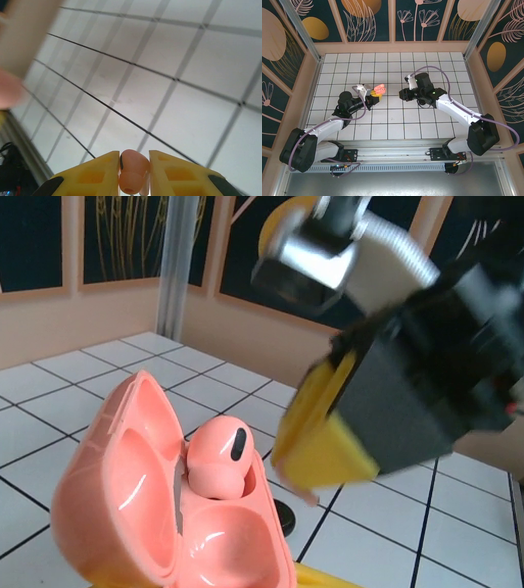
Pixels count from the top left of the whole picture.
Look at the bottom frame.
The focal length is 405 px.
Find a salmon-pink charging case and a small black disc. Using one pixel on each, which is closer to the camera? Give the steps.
Salmon-pink charging case: pixel (224, 568), depth ≈ 7.1 cm
Small black disc: pixel (287, 518), depth ≈ 40.2 cm
Compare the depths: 7.1 < 40.2
Closer to the camera: salmon-pink charging case
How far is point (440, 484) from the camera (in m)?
0.542
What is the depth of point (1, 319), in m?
0.568
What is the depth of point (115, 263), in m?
0.712
